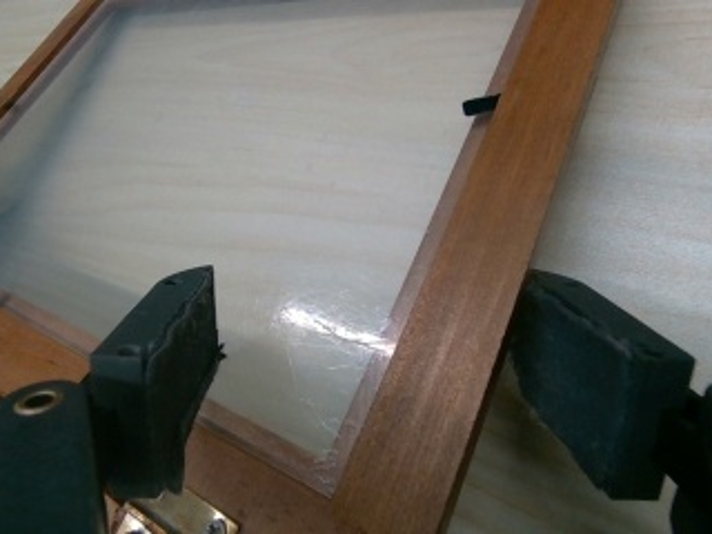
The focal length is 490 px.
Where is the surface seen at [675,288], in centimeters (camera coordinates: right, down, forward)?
(7.3, 0.5, 11.4)

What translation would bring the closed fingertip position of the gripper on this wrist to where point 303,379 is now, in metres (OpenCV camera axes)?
(-0.017, 0.027, 0.028)

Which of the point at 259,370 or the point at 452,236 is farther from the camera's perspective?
the point at 259,370

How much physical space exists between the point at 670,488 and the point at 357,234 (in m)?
0.097

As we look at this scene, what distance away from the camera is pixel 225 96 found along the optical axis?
199mm

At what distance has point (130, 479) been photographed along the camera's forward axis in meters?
0.065

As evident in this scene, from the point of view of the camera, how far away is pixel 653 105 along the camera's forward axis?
0.131 meters

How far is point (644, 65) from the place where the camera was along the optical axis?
0.444 ft

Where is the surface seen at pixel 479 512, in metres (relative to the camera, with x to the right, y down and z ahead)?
(0.028, 0.057, 0.113)

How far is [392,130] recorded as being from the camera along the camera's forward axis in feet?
0.526

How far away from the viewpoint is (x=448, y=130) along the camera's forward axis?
15.2cm

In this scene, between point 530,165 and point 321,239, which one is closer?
point 530,165

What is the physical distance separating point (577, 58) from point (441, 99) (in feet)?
0.212

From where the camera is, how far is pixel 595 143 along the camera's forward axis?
5.24 inches

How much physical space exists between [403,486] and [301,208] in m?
0.110

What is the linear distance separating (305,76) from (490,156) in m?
0.116

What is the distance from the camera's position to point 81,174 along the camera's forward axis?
0.728 feet

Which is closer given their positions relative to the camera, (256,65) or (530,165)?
(530,165)

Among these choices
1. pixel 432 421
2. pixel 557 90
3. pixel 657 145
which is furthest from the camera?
pixel 657 145

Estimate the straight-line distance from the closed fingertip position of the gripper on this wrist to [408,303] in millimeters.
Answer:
25

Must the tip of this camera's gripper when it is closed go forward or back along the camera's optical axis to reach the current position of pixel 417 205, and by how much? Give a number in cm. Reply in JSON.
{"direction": "forward", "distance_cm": 3.4}

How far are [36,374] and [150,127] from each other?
5.67 inches

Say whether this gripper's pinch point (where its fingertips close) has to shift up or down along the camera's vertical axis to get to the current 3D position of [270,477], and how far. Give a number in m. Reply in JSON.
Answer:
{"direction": "down", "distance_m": 0.027}

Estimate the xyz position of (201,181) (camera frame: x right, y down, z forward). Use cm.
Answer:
(-6.1, -3.4, 18.8)

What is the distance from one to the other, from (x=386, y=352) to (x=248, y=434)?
45 mm

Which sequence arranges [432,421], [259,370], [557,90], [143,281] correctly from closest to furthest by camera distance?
1. [432,421]
2. [557,90]
3. [259,370]
4. [143,281]

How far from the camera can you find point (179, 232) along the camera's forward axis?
182 mm
